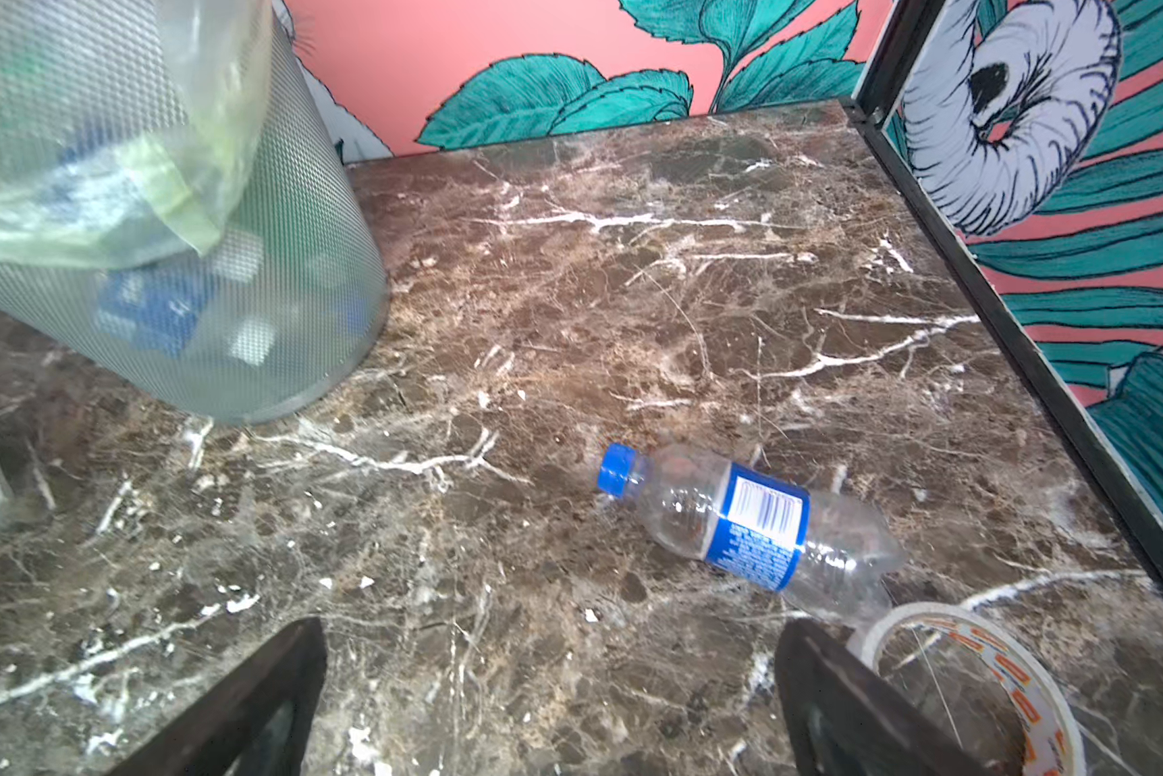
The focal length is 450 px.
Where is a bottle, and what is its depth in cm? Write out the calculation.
Pixel: (811, 544)
Edges: (729, 571), (772, 478)
Span in the image = √((772 − 729)² + (571 − 478)²) = 102 px
Real span ≈ 5.3 cm
Depth = focal length × real span ÷ span in the image = 450 × 5.3 ÷ 102 = 23.4 cm
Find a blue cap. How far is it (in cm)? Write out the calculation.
Pixel: (617, 462)
Edges: (607, 493), (623, 446)
Span in the image = √((623 − 607)² + (493 − 446)²) = 50 px
Real span ≈ 2.9 cm
Depth = focal length × real span ÷ span in the image = 450 × 2.9 ÷ 50 = 26.1 cm
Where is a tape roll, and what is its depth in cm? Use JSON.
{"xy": [1054, 746], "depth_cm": 21.1}
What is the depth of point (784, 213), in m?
0.429
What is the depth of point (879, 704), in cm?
6.9
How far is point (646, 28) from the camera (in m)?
0.484
